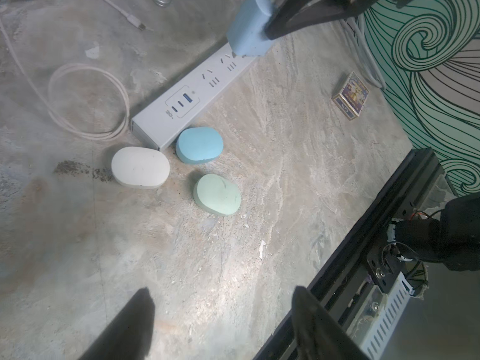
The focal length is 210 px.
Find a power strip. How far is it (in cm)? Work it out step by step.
Position in the image: (171, 112)
Edges: (181, 79), (205, 107)
Span in pixels = sqrt((205 - 181)**2 + (107 - 79)**2) = 37 px
Real span ~ 4.3 cm
Depth = focal length * real span / span in pixels = 210 * 4.3 / 37 = 24.4 cm
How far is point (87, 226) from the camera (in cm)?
21.9
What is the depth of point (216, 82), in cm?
28.5
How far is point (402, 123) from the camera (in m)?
0.58
